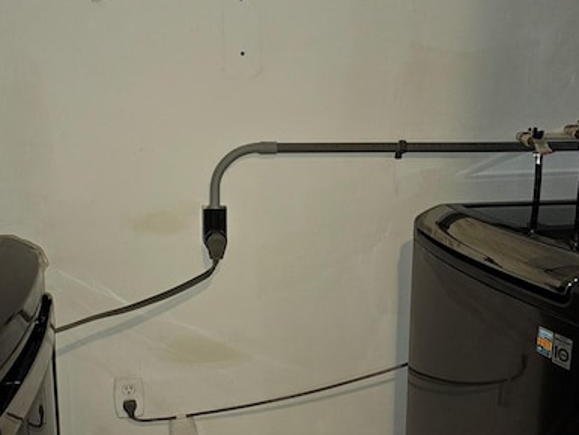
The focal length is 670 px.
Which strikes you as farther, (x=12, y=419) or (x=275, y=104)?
(x=275, y=104)

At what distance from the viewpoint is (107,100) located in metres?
1.51

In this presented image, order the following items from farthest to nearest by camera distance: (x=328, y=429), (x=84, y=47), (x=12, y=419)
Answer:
(x=328, y=429), (x=84, y=47), (x=12, y=419)

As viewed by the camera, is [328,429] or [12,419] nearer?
[12,419]

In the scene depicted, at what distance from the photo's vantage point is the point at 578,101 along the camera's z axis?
173cm

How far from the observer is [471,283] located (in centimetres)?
124

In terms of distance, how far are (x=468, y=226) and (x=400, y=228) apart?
1.25 ft

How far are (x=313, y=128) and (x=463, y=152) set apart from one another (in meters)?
0.38

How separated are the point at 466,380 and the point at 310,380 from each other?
54 centimetres

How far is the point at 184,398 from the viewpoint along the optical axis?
1670 millimetres

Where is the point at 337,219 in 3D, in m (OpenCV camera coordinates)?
(0.12, 0.00, 1.67)

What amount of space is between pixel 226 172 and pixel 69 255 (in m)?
0.42

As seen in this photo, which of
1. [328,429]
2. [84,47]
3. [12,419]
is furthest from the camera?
[328,429]

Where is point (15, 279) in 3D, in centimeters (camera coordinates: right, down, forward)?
(-43, 10, 102)

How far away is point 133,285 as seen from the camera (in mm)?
1594

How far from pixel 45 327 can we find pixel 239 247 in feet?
1.99

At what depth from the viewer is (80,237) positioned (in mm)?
1552

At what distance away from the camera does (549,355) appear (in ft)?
3.34

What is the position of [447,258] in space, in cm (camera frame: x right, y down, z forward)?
(31, 8, 134)

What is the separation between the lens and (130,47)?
1502mm

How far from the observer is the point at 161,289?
161 cm

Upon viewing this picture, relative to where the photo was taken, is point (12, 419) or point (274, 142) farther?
point (274, 142)

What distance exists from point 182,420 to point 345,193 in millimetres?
702
